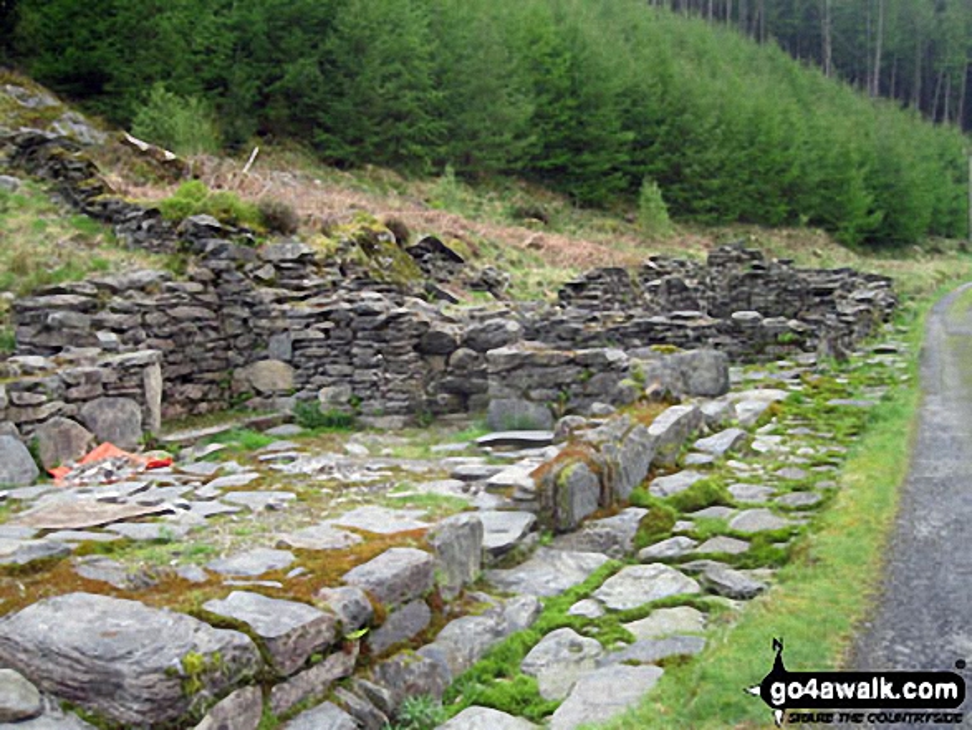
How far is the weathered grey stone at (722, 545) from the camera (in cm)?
623.8
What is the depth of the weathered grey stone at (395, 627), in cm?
455.1
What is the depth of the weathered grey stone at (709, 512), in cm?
699.2
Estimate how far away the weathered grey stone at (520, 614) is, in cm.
512.5
